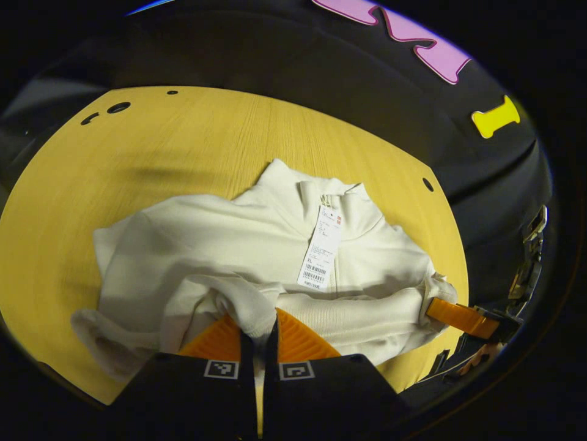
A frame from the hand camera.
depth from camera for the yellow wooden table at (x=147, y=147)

21.0 centimetres, roughly.

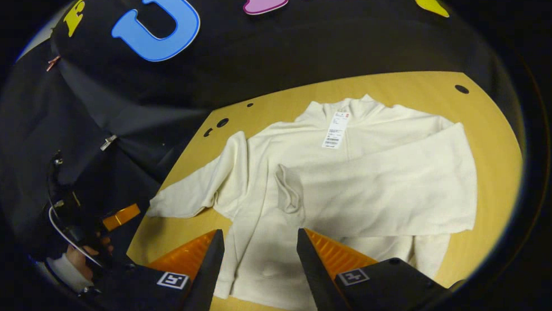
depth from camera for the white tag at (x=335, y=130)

38.0 centimetres, roughly.

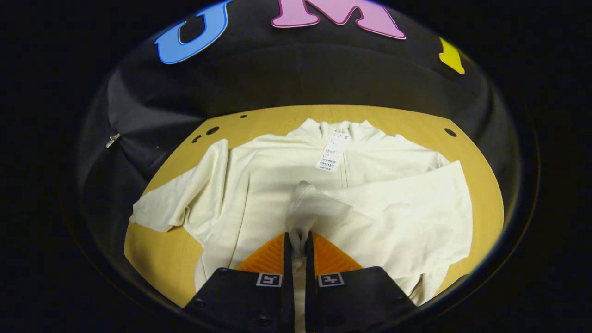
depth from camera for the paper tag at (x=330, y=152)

27.7 centimetres, roughly.

